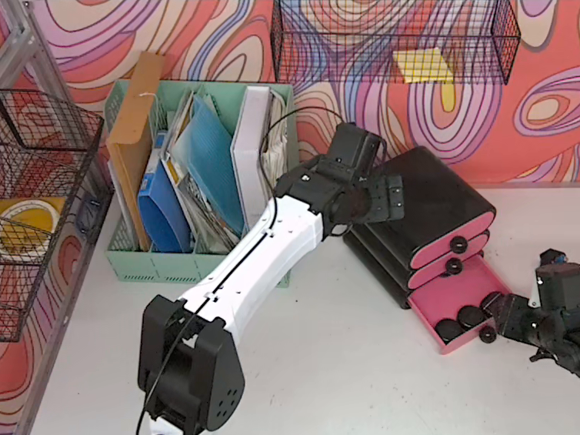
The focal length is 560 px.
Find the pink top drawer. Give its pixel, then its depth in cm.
(458, 242), 92.9 cm
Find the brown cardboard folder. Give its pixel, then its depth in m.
(131, 150), 0.823 m
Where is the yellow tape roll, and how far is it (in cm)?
(21, 228), 71.1 cm
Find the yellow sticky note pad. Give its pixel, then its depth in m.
(425, 65), 0.930 m
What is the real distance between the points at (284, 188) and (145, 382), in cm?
25.5
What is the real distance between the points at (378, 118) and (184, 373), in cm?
72.9
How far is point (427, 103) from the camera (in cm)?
111.7
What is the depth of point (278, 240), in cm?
60.0
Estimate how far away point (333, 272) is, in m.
1.088
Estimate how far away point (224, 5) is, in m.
0.958
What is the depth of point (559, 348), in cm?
69.9
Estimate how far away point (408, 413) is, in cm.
91.6
